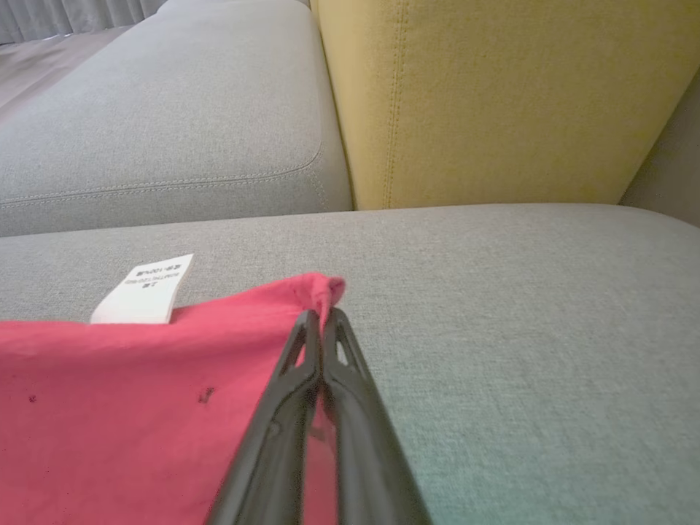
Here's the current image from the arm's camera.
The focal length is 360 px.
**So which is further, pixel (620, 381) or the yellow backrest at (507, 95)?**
yellow backrest at (507, 95)

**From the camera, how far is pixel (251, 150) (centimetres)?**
44.0

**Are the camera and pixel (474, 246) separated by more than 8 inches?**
yes

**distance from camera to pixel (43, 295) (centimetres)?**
21.9

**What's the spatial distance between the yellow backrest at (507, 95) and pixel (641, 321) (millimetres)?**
216

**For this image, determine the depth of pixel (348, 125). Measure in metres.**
0.492

